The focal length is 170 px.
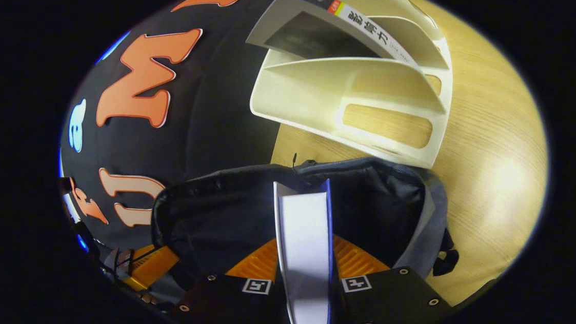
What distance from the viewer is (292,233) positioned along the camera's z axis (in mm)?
98

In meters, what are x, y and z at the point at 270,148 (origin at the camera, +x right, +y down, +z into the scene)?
(-0.069, -0.059, 0.627)

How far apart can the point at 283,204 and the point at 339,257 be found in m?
0.057

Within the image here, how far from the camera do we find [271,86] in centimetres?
24.2

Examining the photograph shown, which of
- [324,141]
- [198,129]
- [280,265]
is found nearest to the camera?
[280,265]

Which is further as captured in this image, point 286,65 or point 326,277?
point 286,65

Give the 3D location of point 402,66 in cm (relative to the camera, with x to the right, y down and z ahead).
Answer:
(8.9, -8.9, 8.5)

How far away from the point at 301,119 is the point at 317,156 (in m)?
0.136

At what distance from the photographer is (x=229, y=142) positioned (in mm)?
546

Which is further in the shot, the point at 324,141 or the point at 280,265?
the point at 324,141

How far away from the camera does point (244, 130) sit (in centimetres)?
54.4

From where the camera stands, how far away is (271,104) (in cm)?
25.1

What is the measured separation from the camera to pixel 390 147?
0.683 feet

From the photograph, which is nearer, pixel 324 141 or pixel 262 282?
pixel 262 282

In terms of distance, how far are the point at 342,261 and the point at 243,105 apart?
52.6cm

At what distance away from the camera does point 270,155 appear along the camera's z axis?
0.646 m

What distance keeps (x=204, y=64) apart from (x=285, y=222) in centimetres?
51.4

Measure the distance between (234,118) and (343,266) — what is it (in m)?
0.527

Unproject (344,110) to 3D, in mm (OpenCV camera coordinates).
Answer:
(109, -116, 294)

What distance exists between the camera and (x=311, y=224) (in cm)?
9.8

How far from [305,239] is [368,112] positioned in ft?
0.815

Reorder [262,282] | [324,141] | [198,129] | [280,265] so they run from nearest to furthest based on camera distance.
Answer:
1. [262,282]
2. [280,265]
3. [324,141]
4. [198,129]

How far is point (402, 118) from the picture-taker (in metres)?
0.187
